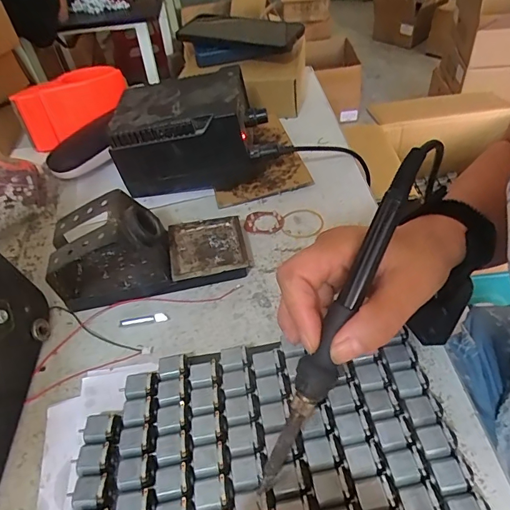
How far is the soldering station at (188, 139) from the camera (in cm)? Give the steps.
Opposite edges: (110, 152), (255, 118)
Physical span ≈ 16.8 cm
Span in the image = √((255 − 110)² + (152 − 118)²) = 149 px
Focal length ≈ 420 px
Depth = focal length × physical span ÷ span in the image = 420 × 16.8 ÷ 149 = 47.4 cm
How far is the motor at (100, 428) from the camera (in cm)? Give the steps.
Opposite edges: (83, 430), (121, 430)
Physical span ≈ 2.6 cm
Span in the image = 121 − 83 = 38 px
Depth = focal length × physical span ÷ span in the image = 420 × 2.6 ÷ 38 = 28.7 cm
